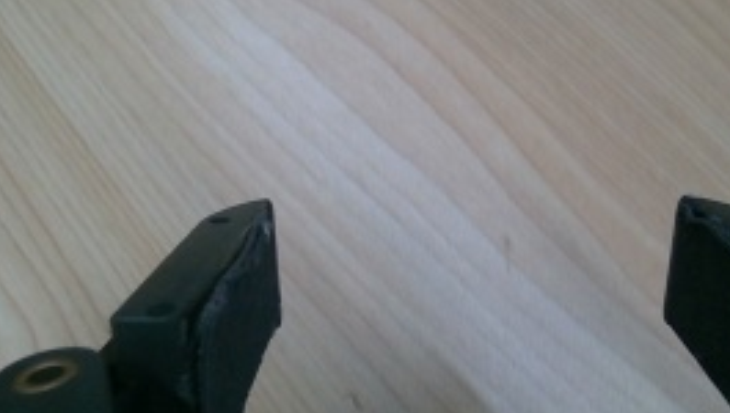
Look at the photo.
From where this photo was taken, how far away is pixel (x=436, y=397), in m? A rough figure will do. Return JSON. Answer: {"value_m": 0.13}
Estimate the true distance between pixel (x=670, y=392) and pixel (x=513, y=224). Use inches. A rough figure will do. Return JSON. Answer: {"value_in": 2}
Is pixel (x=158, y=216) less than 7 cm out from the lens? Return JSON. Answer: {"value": false}
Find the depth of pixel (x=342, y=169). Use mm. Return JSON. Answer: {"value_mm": 155}
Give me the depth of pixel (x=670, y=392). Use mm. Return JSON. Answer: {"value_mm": 142}
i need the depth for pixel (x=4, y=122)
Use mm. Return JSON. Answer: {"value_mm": 148}
